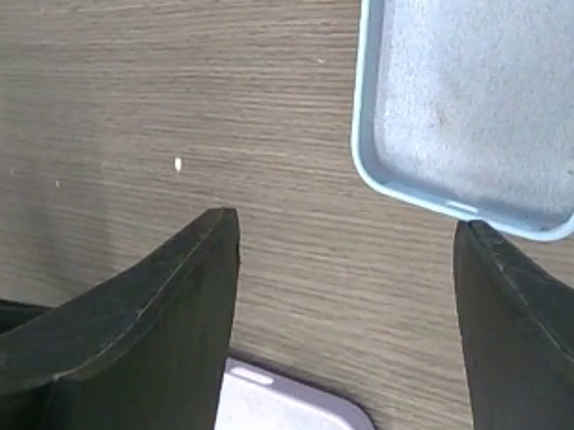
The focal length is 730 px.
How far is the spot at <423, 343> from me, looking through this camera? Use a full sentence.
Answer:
In this image, the depth of the spot at <423, 343> is roughly 24.4 cm.
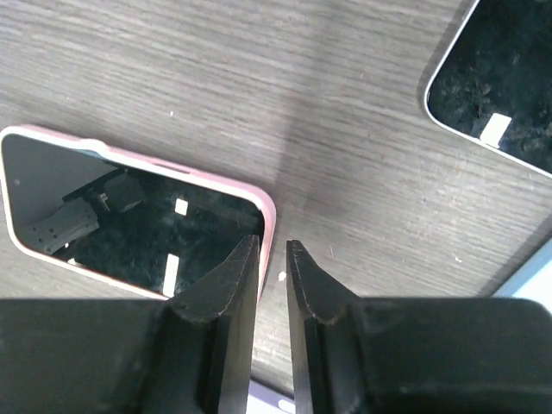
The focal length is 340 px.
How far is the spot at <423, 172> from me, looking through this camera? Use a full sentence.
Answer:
In this image, the depth of the spot at <423, 172> is roughly 13.9 cm.
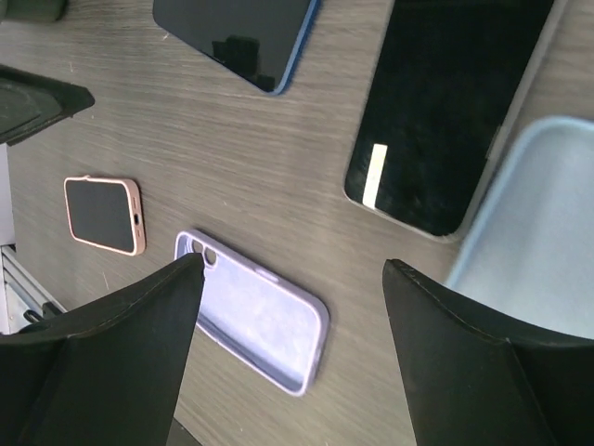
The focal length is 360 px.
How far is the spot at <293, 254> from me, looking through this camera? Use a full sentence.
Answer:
In this image, the depth of the spot at <293, 254> is roughly 24.6 cm.
